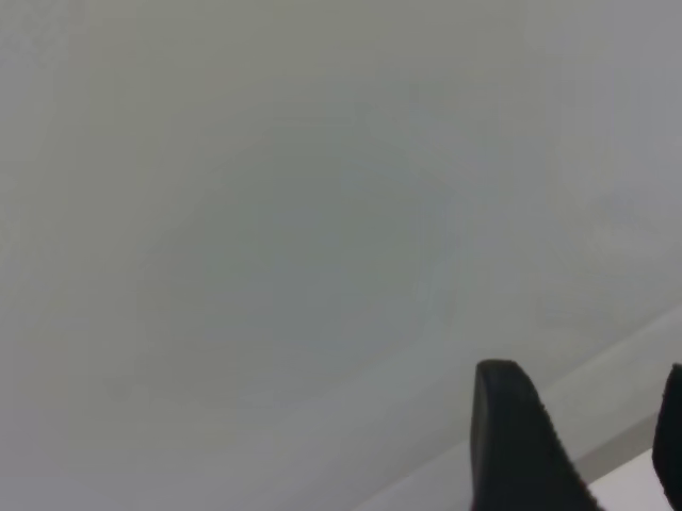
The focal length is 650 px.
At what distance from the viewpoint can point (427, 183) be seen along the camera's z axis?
398mm

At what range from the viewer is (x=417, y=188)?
1.307ft

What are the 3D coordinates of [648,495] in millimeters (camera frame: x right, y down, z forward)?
(212, 164, 464)

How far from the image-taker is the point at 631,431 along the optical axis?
500 millimetres

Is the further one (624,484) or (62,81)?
(624,484)

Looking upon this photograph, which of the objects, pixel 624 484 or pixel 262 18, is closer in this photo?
pixel 262 18

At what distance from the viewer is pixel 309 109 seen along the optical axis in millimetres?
358

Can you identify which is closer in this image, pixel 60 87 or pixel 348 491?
pixel 60 87

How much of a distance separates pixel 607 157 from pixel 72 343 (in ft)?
1.148

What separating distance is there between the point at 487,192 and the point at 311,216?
4.49 inches

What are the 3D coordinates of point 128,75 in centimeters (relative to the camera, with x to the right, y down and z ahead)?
(-10.8, -9.3, 32.5)

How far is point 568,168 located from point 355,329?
6.80 inches

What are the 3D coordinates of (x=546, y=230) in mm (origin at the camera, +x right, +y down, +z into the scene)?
(133, -22, 439)

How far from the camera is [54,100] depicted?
0.321m

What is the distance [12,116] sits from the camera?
1.049 feet

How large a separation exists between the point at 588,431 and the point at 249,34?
15.03 inches

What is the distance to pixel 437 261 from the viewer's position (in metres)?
0.426

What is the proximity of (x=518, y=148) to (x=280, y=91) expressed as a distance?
0.153 m

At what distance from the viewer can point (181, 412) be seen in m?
0.425

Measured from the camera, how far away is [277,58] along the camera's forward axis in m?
0.341

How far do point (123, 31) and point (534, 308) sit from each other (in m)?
0.318
